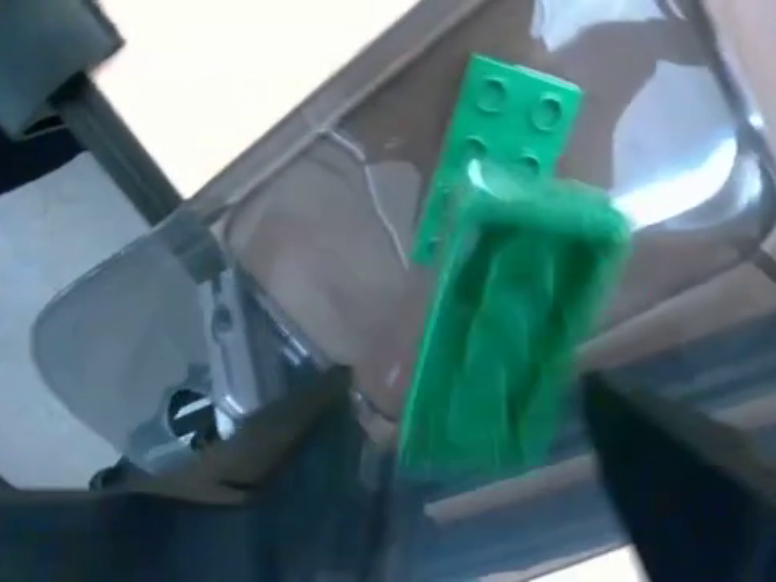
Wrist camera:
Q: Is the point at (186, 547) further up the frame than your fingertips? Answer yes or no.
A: No.
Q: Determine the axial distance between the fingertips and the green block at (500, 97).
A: Something like 5.1 centimetres.
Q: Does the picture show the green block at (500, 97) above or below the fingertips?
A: In the picture, the green block at (500, 97) is above the fingertips.
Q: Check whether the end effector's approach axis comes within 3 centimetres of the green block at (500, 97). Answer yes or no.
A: no
